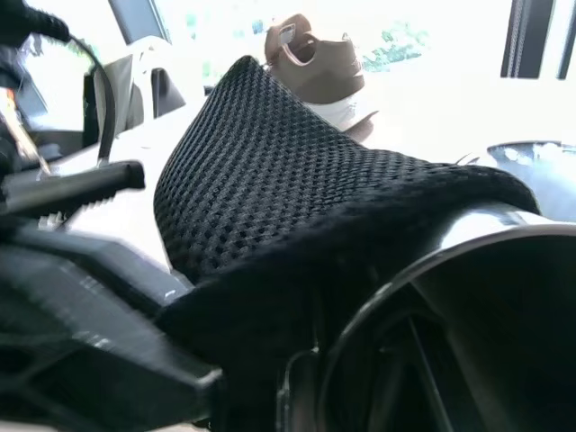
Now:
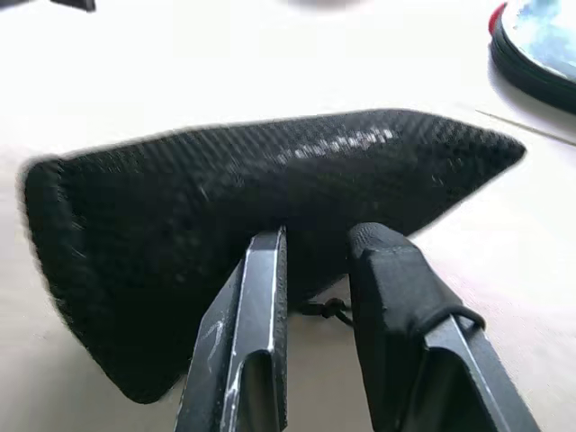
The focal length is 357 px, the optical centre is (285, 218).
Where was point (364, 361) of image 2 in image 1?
on the gripper
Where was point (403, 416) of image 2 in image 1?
on the gripper
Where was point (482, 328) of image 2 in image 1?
on the gripper
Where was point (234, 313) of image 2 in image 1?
on the gripper
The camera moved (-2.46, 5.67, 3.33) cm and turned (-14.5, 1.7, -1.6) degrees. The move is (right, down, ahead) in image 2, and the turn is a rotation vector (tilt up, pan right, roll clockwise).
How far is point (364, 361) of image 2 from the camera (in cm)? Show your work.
In image 1: it moves with the camera, so can't triangulate
Depth ≈ 7.0 cm
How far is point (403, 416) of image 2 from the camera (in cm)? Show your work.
In image 1: it moves with the camera, so can't triangulate
Depth ≈ 6.2 cm
